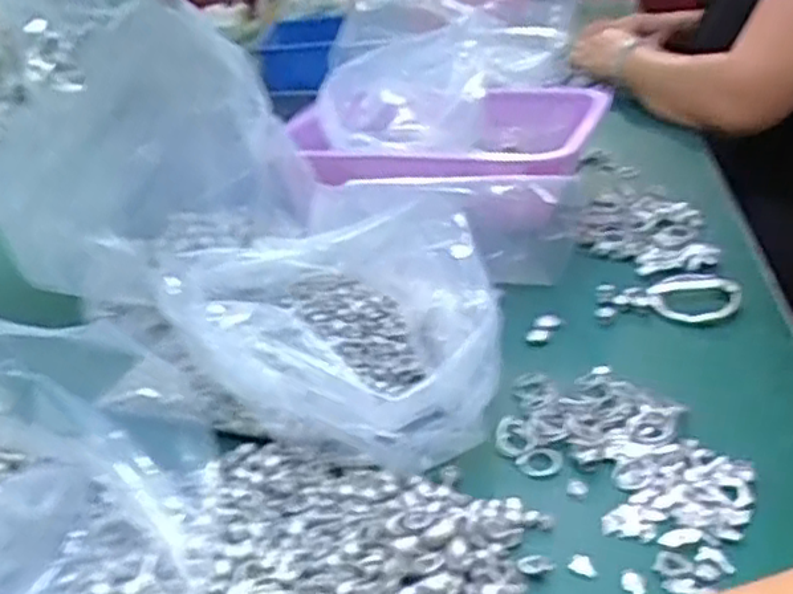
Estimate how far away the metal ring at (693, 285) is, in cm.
57.5
